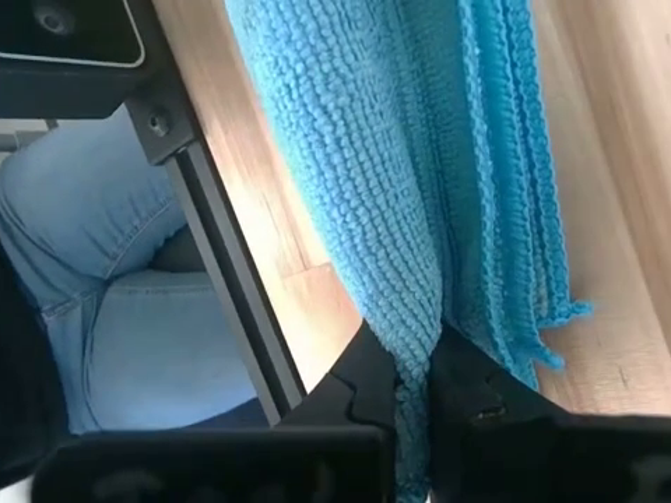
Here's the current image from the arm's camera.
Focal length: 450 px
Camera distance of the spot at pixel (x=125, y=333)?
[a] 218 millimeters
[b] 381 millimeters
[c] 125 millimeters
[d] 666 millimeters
[b]

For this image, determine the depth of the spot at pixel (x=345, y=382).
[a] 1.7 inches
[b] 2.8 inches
[b]

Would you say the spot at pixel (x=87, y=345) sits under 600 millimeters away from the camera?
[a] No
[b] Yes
[b]

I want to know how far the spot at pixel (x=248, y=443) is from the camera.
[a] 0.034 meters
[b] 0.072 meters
[a]

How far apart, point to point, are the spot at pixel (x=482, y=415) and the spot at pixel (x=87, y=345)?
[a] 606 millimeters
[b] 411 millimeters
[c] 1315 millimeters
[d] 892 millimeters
[b]

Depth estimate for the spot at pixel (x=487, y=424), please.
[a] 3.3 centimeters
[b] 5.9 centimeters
[b]

